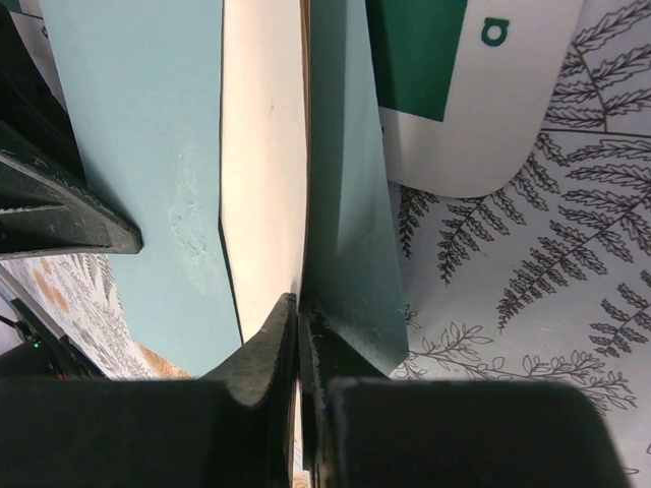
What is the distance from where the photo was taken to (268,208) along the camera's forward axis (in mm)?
140

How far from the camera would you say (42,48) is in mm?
211

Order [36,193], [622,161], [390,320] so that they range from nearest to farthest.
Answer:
[622,161] → [390,320] → [36,193]

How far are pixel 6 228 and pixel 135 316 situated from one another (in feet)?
0.247

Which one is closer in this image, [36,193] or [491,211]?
[491,211]

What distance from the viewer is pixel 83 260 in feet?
1.025

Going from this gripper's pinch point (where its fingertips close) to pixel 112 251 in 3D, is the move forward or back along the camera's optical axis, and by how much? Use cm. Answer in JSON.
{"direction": "forward", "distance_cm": 4.9}

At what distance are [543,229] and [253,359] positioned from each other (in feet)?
0.226

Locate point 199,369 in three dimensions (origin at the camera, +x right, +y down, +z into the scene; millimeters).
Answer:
(-65, 65, 223)

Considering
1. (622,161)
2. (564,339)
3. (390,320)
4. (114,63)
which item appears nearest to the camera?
(622,161)

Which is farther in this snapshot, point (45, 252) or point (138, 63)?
point (45, 252)

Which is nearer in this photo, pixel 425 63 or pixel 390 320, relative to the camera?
pixel 425 63

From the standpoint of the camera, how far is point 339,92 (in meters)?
0.110

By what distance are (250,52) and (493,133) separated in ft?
0.224

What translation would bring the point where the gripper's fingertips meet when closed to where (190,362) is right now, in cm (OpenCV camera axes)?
(-6.2, 4.2, 7.7)

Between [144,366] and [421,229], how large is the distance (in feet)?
0.909

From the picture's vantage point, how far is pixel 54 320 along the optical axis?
1.609 ft

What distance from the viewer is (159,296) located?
0.691 feet

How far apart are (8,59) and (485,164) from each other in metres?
0.208

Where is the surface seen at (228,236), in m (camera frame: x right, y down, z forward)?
(-0.036, -0.003, 0.163)

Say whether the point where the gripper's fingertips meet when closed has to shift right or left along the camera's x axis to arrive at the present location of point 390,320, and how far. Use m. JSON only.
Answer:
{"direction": "right", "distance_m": 0.028}

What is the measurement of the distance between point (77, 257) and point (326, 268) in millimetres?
258

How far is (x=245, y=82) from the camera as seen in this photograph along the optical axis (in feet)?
0.413

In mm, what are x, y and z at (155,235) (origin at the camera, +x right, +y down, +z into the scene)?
(-75, -4, 190)

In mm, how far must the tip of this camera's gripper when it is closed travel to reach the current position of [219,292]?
49

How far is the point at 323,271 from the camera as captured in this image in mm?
137

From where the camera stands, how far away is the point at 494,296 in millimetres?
114
